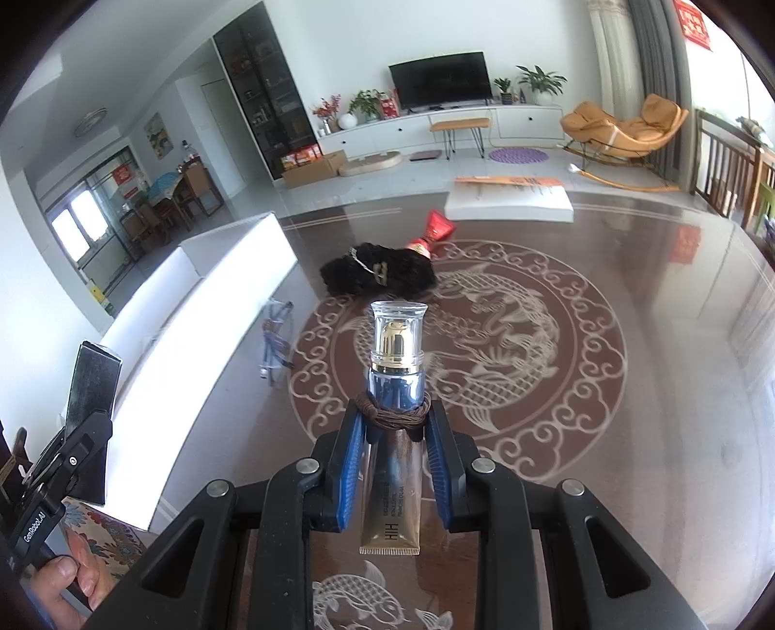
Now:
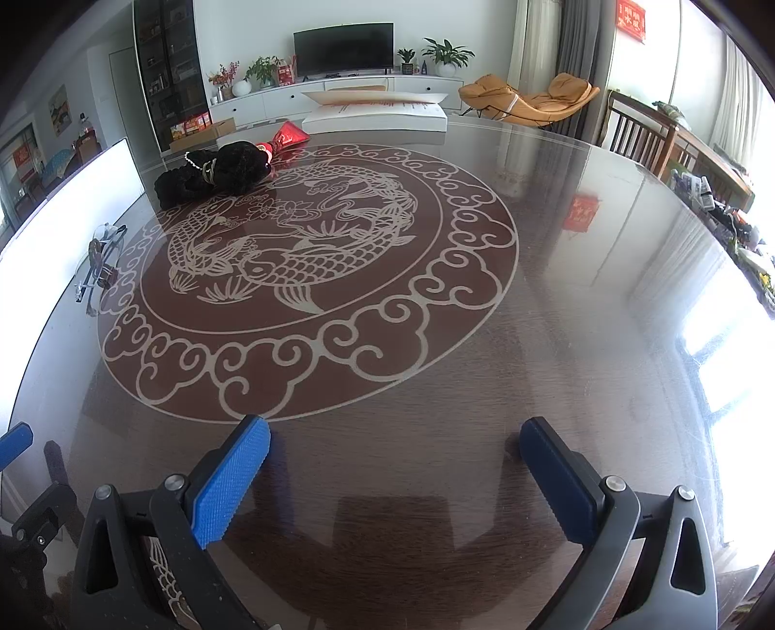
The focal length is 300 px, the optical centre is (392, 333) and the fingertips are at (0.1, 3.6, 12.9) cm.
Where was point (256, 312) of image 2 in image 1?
[452, 426]
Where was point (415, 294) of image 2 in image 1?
[556, 421]
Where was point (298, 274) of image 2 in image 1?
[479, 398]
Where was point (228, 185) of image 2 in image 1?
[400, 290]
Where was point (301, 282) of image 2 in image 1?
[482, 405]
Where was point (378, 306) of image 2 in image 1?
[533, 429]
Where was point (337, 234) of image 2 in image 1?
[503, 362]
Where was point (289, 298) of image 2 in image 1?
[475, 418]
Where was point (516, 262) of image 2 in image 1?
[622, 390]
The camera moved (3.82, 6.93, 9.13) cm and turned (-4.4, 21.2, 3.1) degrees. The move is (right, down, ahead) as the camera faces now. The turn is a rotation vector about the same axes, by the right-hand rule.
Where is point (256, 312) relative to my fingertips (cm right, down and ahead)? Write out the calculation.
In image 1: (452, 426)
Lens distortion: too large to triangulate
Estimated depth ≈ 15.3 cm
Right of the camera ≈ -7.5 cm
Down from the camera ≈ -1.1 cm
From the fingertips = (right, down, depth) − fingertips = (-7.5, -1.1, 15.3) − (0.1, 3.6, 12.9) = (-7.6, -4.7, 2.4) cm
Between the fingers? no
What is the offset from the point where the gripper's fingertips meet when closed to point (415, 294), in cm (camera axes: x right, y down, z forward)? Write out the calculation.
In image 1: (556, 421)
Lens distortion: too large to triangulate
Estimated depth ≈ 15.9 cm
Right of the camera = (x − centre x) × depth / focal length = (415 − 392) × 15.9 / 300 = 1.2 cm
Down from the camera = (y − centre y) × depth / focal length = (294 − 333) × 15.9 / 300 = -2.1 cm
From the fingertips = (right, down, depth) − fingertips = (1.2, -2.1, 15.9) − (0.1, 3.6, 12.9) = (1.1, -5.7, 3.0) cm
Between the fingers? no
